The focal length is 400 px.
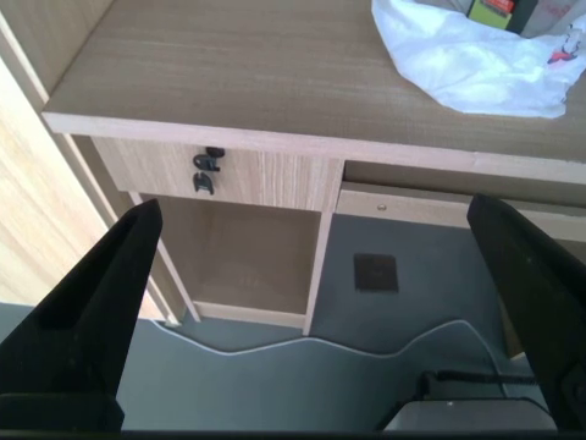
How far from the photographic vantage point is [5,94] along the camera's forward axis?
0.400 metres

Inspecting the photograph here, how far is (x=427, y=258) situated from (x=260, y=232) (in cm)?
48.3

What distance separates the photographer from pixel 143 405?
914mm

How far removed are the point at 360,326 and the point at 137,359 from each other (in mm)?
566

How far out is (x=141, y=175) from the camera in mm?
504

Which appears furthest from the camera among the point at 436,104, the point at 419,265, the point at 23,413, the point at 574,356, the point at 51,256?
the point at 419,265

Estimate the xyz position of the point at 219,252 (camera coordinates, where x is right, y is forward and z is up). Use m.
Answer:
(-0.179, 0.977, -0.081)

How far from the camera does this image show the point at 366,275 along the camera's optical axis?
1.102m

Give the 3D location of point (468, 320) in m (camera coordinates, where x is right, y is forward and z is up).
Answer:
(0.449, 1.046, -0.260)

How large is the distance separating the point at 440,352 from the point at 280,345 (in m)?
0.393

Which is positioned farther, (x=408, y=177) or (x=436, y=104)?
(x=408, y=177)

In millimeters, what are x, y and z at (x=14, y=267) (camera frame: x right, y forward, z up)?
(-555, 776, -94)

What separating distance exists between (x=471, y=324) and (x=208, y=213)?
72.3 centimetres

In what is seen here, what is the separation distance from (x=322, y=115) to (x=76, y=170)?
0.319 metres

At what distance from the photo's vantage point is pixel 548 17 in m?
0.496

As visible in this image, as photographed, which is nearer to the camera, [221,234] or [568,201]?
[568,201]

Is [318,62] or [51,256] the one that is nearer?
[318,62]

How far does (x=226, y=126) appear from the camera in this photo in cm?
40.3

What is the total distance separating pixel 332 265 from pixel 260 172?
68.8 cm

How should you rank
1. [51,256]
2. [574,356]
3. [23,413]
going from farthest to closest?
1. [51,256]
2. [574,356]
3. [23,413]

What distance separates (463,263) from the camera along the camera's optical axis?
1139 millimetres

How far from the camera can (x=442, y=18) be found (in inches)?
15.83

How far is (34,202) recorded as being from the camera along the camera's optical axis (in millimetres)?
567
